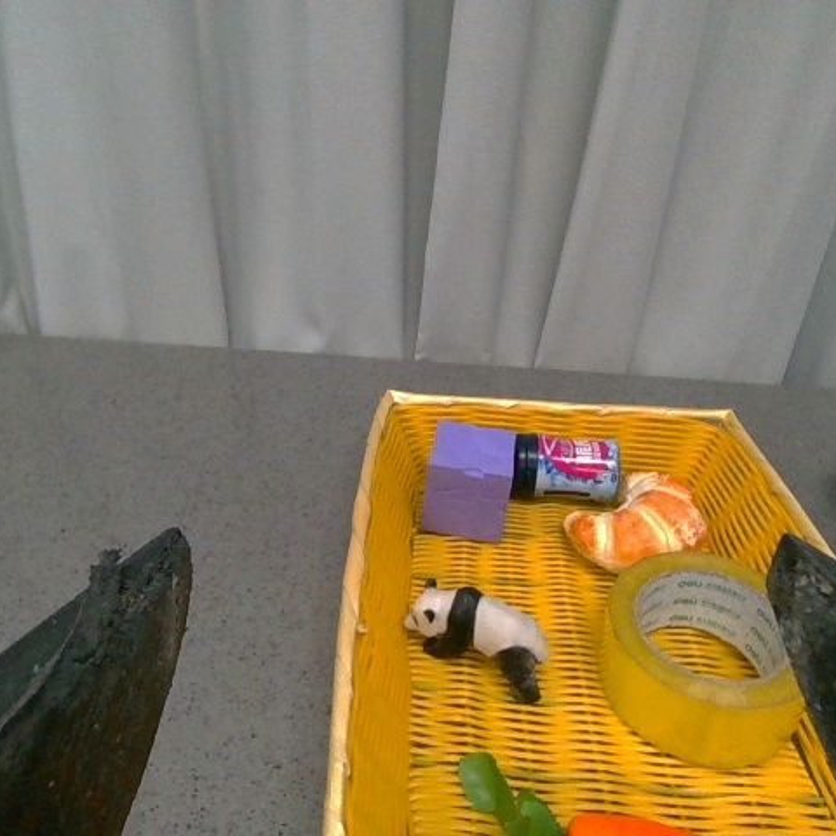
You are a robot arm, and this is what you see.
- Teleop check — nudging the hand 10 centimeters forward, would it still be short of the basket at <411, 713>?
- yes
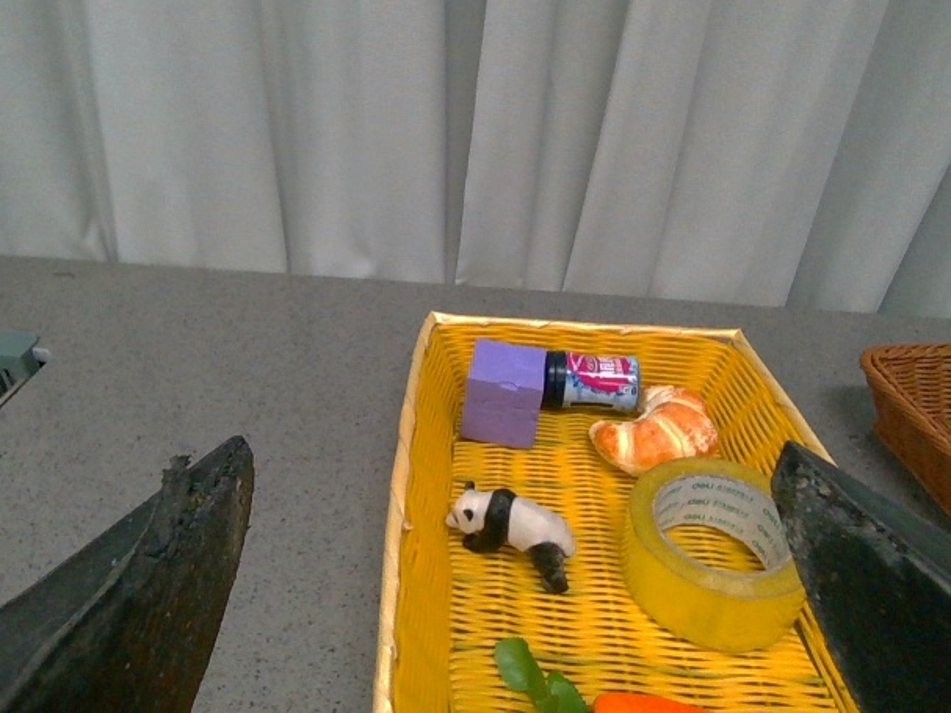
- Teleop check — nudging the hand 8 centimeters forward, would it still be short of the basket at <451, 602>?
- yes
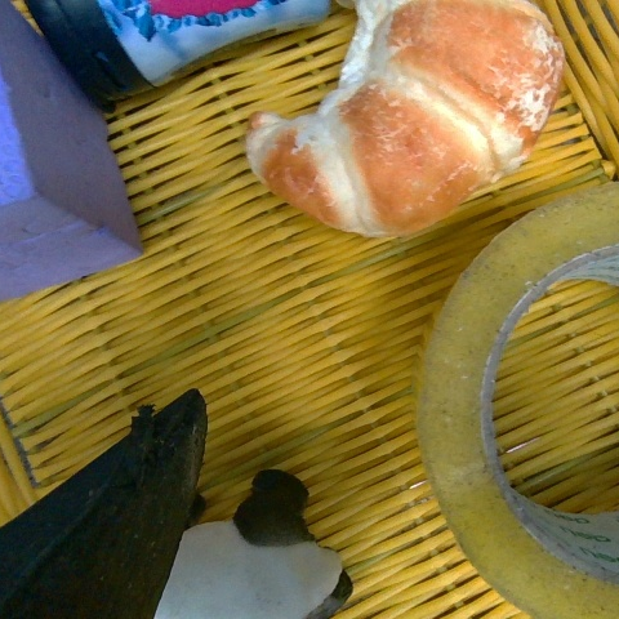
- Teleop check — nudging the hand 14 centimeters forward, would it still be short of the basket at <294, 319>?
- no
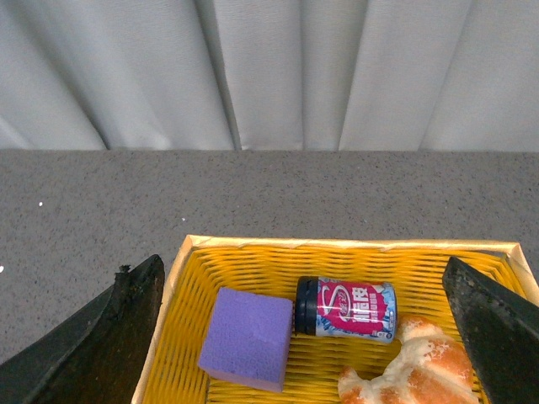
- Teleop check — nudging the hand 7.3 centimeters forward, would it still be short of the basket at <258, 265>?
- yes
